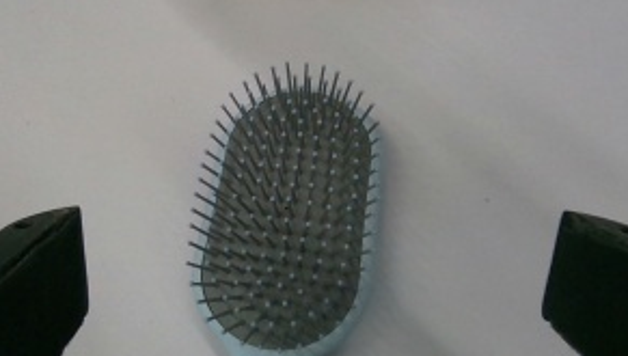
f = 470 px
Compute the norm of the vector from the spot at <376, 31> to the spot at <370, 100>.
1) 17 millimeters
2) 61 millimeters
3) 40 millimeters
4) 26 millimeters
3) 40 millimeters
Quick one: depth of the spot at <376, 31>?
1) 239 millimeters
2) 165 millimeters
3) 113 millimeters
1) 239 millimeters
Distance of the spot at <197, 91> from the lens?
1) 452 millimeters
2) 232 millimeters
2) 232 millimeters
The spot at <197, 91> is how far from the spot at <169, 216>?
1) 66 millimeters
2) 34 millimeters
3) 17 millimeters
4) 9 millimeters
1) 66 millimeters
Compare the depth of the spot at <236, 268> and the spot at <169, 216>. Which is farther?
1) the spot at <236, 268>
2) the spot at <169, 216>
2) the spot at <169, 216>
